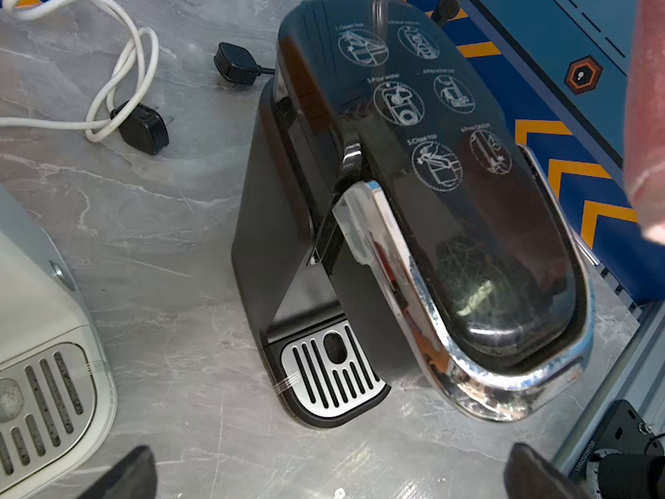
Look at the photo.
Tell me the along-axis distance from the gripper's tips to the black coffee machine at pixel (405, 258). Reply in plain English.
Along the gripper's pointing direction, the black coffee machine lies ahead of the fingertips by 5.3 centimetres.
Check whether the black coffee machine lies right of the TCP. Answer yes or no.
Yes.
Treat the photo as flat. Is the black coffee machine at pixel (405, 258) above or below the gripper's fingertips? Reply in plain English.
The black coffee machine at pixel (405, 258) appears above the gripper's fingertips in the photo.
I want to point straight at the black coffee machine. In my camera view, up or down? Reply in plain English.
From the wrist cam's viewpoint, getting the tool on the black coffee machine means going up.
